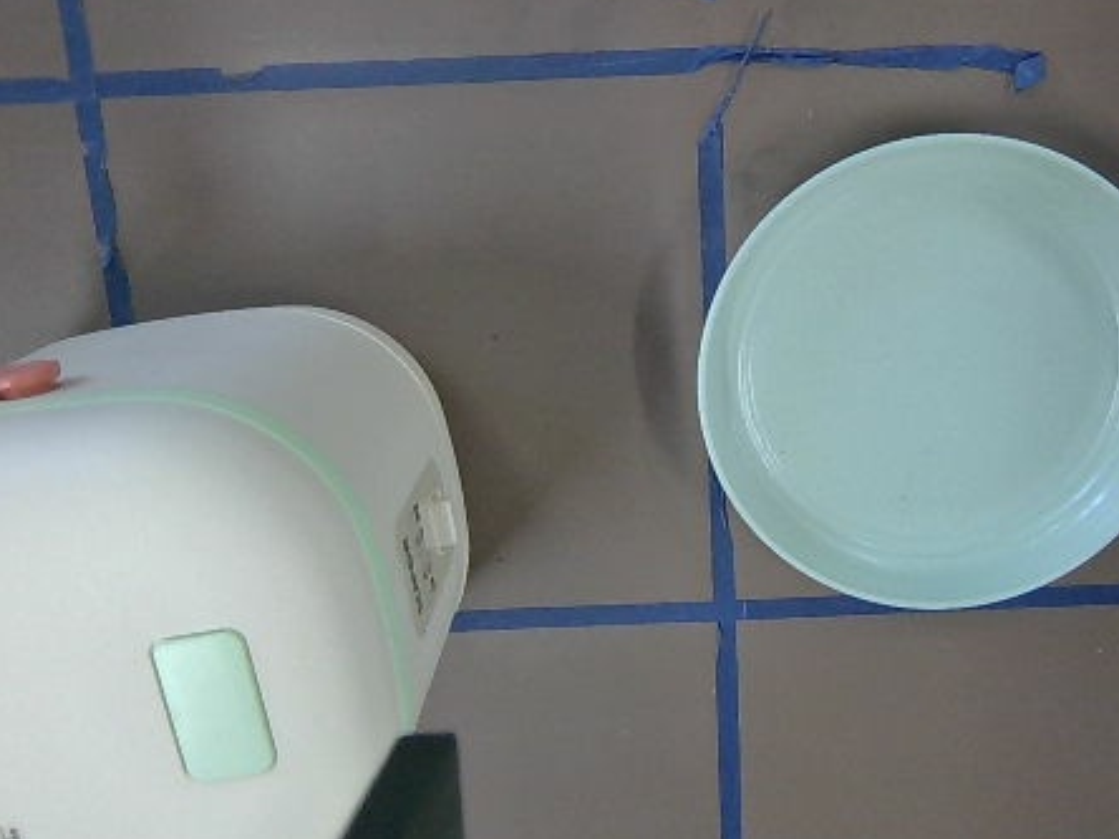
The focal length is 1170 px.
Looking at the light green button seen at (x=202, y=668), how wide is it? The estimated width of the light green button seen at (x=202, y=668) is 1.1 in.
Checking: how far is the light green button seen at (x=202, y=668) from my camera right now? The range from the camera to the light green button seen at (x=202, y=668) is 12.5 in.
